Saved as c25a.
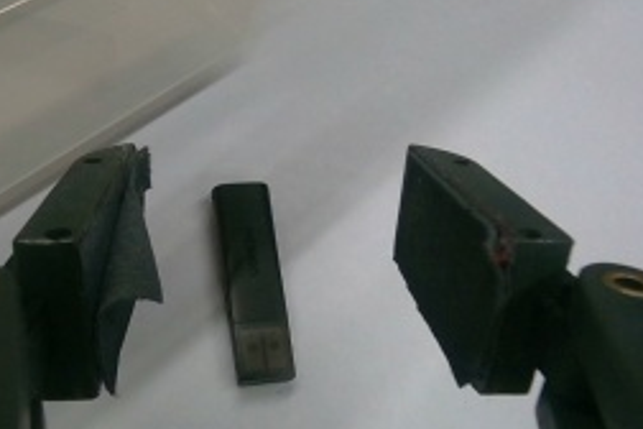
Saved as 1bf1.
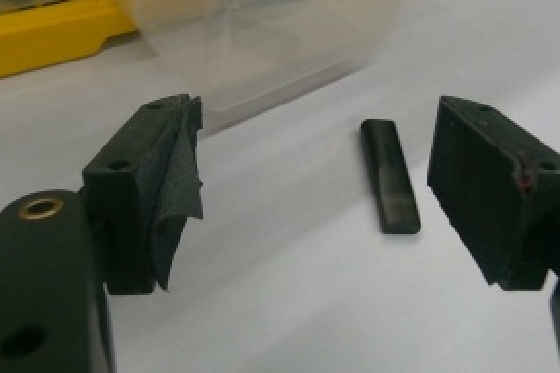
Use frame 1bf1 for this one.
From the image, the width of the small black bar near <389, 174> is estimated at 0.7 in.
